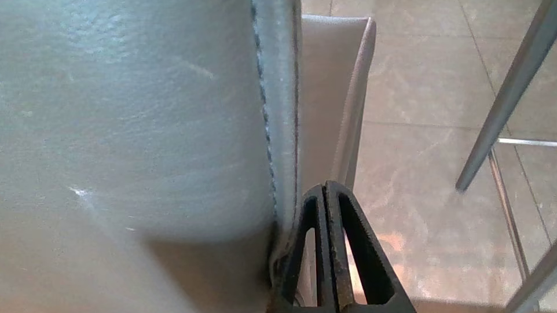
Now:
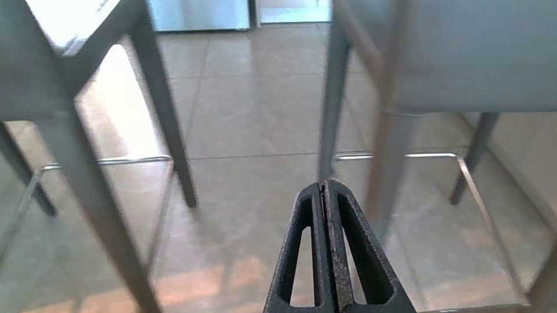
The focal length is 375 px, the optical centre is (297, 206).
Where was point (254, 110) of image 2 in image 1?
[386, 73]
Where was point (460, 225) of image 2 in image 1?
out of view
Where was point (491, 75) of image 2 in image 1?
out of view
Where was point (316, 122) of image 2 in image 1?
[453, 93]
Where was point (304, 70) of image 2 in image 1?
[439, 32]
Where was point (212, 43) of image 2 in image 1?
out of view
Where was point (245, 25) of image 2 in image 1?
out of view
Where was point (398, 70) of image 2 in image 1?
out of view
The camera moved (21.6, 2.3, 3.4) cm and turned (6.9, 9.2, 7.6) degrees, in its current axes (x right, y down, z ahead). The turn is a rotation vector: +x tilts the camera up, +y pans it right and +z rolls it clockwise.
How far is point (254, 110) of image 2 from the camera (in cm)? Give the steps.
In image 1: (386, 73)
Lens distortion: small
Without the rotation = (386, 73) rotated by (-6.9, -9.2, -7.6) degrees = (308, 118)
Shift in x = 308 - 254 = 54 px
Pixels from centre = 308 - 297 = 11 px
Depth = (focal length · move right - pixels from centre · move ahead) / shift = (375 · 21.6 - 11 · 3.4) / 54 = (8100 - 37.4) / 54 = 8062.6 / 54 = 149.3 cm
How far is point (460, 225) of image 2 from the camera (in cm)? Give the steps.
In image 1: out of view, so can't triangulate
Depth by eye ≈ 104.5 cm
